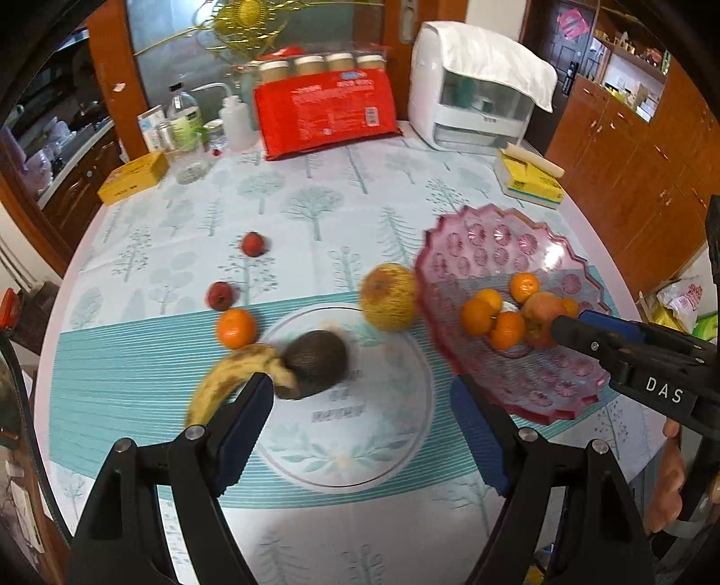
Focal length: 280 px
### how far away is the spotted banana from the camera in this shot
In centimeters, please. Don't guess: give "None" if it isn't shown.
23.8 cm

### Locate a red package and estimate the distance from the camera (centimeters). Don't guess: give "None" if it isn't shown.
x=326, y=112, 42.7 cm

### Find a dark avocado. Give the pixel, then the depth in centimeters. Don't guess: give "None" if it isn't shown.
x=314, y=362, 23.6 cm

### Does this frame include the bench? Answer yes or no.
No

